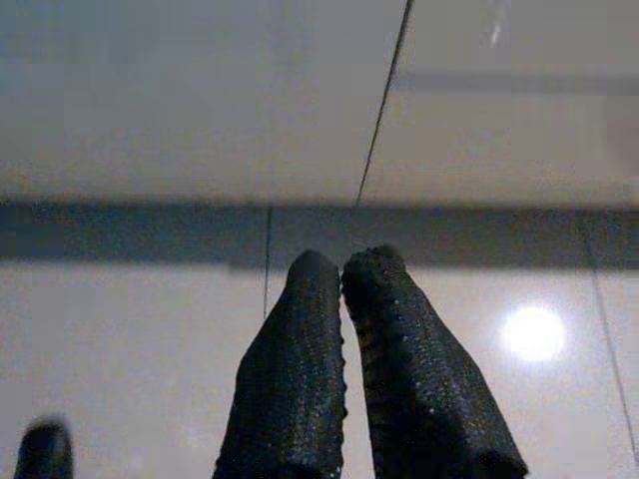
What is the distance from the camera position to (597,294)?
68.1 centimetres

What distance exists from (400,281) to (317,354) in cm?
2.5

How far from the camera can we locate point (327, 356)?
0.063 meters

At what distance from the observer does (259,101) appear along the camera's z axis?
18.08 inches

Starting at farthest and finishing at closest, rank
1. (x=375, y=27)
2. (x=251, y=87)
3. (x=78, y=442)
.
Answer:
(x=78, y=442), (x=251, y=87), (x=375, y=27)

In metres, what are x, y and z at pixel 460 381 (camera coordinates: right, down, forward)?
(0.022, 0.022, 0.061)

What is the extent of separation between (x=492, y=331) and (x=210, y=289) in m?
0.475

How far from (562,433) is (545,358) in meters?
0.109

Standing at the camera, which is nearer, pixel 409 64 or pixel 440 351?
pixel 440 351

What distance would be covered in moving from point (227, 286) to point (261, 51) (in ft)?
1.323

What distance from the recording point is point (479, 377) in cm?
6.5

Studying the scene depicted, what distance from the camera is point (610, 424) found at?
2.015ft

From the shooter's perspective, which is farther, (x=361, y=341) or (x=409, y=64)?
(x=409, y=64)

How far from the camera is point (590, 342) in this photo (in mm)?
655

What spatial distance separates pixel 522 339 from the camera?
2.155 ft

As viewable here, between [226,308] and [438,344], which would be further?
[226,308]

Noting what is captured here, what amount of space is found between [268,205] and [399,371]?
0.677 metres

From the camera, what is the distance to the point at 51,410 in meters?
0.614

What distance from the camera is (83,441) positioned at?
59.7 cm

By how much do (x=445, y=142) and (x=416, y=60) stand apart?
0.518ft

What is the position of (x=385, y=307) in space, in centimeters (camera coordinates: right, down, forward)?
(1.3, 1.3, 7.3)

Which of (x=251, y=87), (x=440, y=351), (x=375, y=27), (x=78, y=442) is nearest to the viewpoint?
(x=440, y=351)

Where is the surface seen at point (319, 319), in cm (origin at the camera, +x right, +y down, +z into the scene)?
(0.1, 1.4, 6.8)
